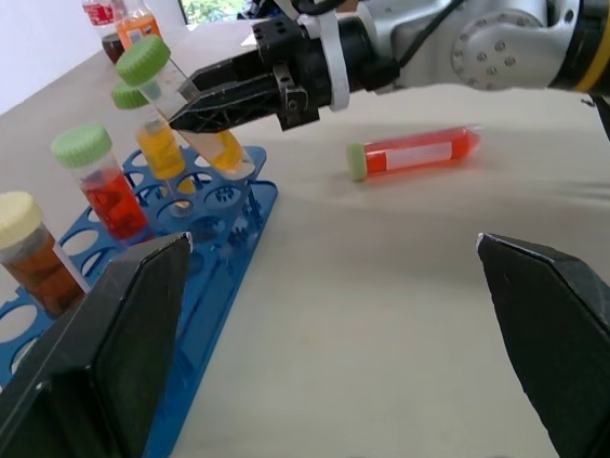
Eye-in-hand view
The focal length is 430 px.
> How far is point [608, 216] located from the yellow tube at [158, 147]? No need to be exact. Tell me briefly.
327 millimetres
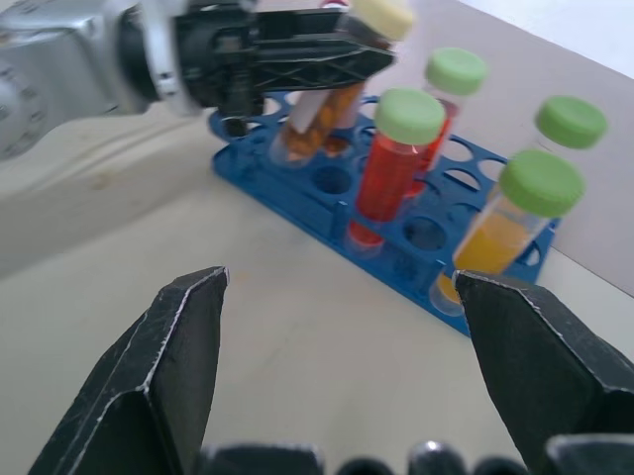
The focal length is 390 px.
> How far is point [589, 145] located from the green-capped tubes at [515, 212]? No need to be exact. Tell me briefly.
71 millimetres
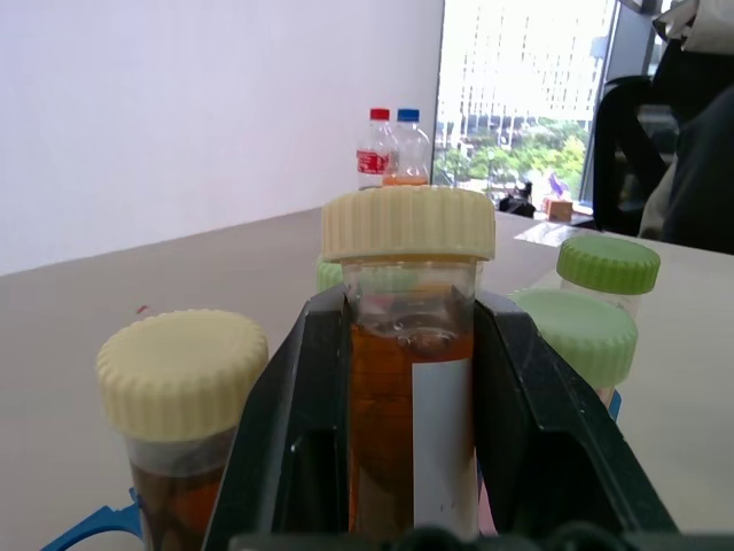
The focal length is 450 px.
> How far is the cream-capped tube at [182, 403] located from point [377, 245]? No need to be exact. Tell me briefly.
47 millimetres
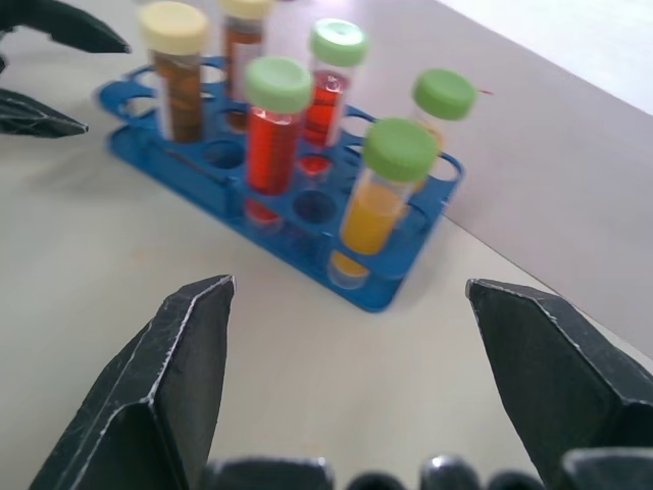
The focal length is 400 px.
> How far is the red tubes at [273, 134] located from the yellow tubes at [383, 195]? No need to be exact. Tell me briefly.
68 millimetres
